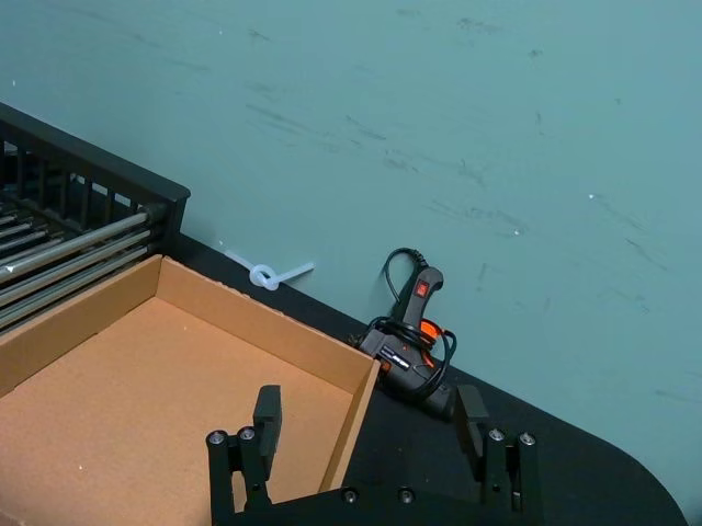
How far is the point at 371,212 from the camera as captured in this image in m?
0.398

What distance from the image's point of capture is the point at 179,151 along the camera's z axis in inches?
17.32

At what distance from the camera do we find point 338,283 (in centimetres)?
43.6

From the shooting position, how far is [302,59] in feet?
1.211

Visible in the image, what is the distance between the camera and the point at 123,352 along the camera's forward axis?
0.303 m

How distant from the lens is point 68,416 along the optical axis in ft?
0.816

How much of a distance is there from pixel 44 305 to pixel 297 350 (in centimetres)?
17.3

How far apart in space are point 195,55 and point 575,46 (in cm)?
32.2

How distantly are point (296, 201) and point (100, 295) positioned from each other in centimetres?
19.0

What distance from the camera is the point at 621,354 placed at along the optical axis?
0.379 metres

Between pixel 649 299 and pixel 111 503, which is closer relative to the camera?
pixel 111 503

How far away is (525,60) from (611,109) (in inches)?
2.84

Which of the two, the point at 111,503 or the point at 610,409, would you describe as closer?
the point at 111,503

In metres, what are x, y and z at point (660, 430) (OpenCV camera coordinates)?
(0.283, 0.148, 0.394)

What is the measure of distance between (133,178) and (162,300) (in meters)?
0.104

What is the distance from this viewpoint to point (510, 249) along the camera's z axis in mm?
374

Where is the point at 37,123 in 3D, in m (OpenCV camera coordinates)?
(-0.275, -0.127, 0.372)

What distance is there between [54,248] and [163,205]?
0.099m

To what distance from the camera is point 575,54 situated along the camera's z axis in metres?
0.310

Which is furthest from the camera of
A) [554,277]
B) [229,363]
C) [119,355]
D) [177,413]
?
[554,277]

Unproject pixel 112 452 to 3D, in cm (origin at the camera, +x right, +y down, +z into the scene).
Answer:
(-13.6, 10.3, 24.0)

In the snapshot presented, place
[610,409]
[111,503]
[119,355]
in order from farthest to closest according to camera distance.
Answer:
[610,409], [119,355], [111,503]

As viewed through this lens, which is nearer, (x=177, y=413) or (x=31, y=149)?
(x=177, y=413)
